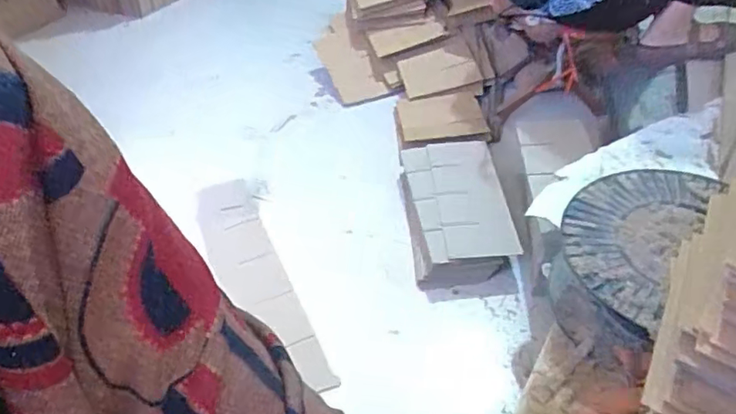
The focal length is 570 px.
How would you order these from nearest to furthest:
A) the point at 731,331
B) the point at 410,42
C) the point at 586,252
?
the point at 731,331
the point at 586,252
the point at 410,42

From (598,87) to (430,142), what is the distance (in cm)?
39.8

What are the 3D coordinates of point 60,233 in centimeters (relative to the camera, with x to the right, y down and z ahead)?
(-9.2, 0.8, 17.3)

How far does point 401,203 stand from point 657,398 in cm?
78.0

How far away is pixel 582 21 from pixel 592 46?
83mm

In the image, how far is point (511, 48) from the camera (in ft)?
4.082

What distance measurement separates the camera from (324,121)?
1.551m

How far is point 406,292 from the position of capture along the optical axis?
3.524 ft

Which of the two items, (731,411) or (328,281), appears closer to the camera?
(731,411)

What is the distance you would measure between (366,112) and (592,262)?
0.964 m

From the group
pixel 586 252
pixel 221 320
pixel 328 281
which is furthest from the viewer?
pixel 328 281

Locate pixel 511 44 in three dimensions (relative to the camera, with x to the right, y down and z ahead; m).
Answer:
(0.307, -0.346, 1.225)

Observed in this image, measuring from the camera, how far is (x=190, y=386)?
23.1cm

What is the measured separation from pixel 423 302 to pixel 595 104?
652mm

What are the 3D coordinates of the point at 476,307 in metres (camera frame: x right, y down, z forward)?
(0.191, 0.176, 1.014)

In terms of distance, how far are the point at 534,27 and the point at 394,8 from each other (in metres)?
0.491

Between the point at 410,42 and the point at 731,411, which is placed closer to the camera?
the point at 731,411

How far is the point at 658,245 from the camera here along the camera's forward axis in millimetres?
637

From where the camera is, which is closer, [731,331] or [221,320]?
[221,320]

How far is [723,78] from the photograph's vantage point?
1088 millimetres

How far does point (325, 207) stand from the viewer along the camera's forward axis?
51.78 inches

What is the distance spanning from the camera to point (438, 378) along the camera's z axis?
92.9 cm

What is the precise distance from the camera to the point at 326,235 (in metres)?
1.228
